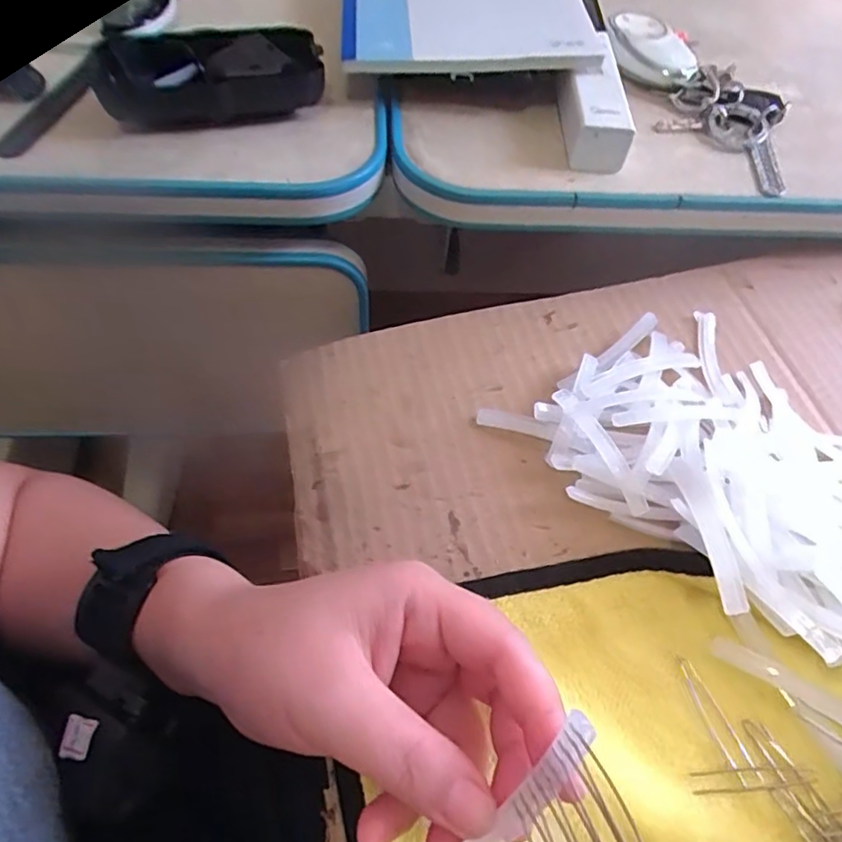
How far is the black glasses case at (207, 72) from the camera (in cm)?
31.5
